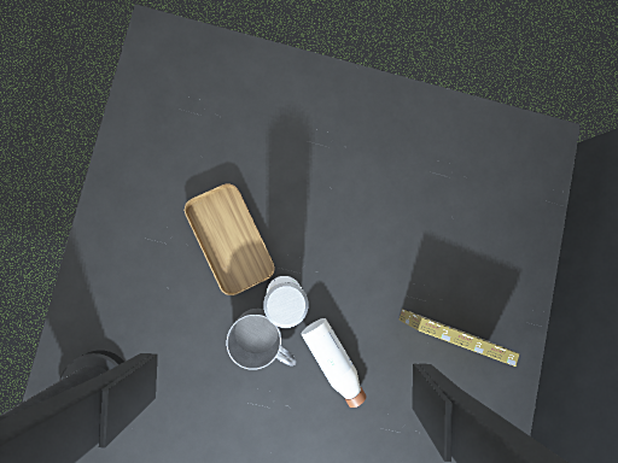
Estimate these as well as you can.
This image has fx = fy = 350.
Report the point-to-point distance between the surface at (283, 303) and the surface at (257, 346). roughly 16.0 cm
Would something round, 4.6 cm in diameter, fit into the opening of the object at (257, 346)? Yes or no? yes
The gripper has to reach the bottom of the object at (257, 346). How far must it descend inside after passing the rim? roughly 6.4 cm
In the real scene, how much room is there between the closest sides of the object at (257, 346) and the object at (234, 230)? roughly 3.0 cm
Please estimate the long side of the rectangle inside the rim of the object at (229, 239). roughly 15.4 cm
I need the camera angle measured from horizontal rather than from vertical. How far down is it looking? roughly 84°
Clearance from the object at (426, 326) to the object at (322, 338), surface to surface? roughly 9.9 cm
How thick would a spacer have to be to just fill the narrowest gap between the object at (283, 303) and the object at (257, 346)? roughly 0.8 cm
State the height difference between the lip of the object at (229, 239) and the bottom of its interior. roughly 2.0 cm
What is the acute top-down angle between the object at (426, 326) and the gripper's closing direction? roughly 19°
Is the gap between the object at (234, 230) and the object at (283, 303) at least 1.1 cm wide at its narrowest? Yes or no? no
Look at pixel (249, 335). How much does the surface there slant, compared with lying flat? roughly 0°
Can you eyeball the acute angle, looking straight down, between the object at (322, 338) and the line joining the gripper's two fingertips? roughly 57°
